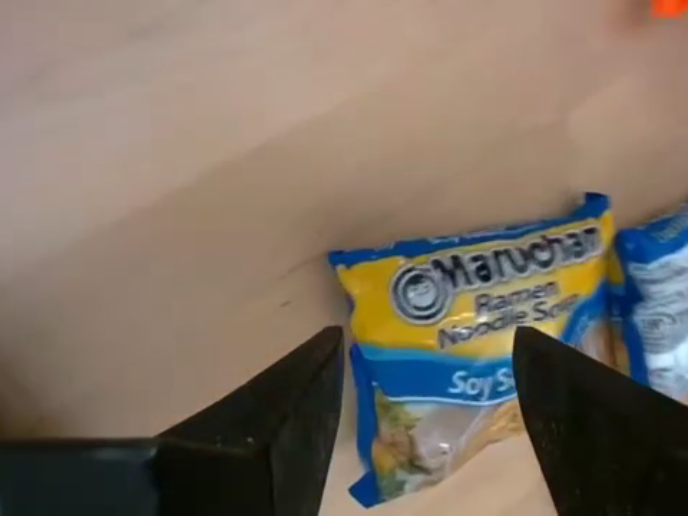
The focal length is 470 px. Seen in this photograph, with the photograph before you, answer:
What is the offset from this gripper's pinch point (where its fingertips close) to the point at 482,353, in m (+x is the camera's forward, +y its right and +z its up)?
(0.062, 0.032, -0.016)

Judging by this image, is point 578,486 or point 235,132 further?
point 235,132

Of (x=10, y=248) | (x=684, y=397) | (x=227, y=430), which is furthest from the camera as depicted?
(x=684, y=397)

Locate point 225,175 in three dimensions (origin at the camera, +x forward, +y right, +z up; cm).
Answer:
(16.8, -4.1, 2.9)

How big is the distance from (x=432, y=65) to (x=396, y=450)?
15.0cm

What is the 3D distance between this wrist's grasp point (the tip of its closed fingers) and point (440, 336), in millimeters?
61

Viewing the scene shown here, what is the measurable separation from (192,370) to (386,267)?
8.5cm

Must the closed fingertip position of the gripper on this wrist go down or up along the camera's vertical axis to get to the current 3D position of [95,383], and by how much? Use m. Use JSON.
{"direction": "down", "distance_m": 0.025}

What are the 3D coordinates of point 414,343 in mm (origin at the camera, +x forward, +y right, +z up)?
(166, 26, -31)

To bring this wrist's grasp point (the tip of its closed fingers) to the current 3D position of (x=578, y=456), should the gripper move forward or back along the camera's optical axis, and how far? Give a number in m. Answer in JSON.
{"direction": "back", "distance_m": 0.035}

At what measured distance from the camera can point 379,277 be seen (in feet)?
0.541

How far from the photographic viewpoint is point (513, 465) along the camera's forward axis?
0.826 ft

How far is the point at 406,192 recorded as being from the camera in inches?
7.51

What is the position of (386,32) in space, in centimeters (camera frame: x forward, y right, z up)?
(17.2, 1.6, 8.4)

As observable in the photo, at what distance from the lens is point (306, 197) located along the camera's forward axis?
7.04 inches

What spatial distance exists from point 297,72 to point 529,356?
126 mm

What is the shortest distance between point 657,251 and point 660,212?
0.046m

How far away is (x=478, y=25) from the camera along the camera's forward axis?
18.2cm

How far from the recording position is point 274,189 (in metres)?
0.175

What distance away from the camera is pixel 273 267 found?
182 millimetres

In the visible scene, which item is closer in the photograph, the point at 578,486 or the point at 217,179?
the point at 578,486

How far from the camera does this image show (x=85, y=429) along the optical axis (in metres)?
0.176

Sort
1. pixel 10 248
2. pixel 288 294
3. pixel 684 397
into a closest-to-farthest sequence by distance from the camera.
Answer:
pixel 10 248
pixel 288 294
pixel 684 397

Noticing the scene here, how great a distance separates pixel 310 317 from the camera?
192 millimetres

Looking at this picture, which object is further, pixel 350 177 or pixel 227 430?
pixel 350 177

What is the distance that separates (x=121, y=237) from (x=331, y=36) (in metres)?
0.101

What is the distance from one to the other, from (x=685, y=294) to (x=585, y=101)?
0.351 feet
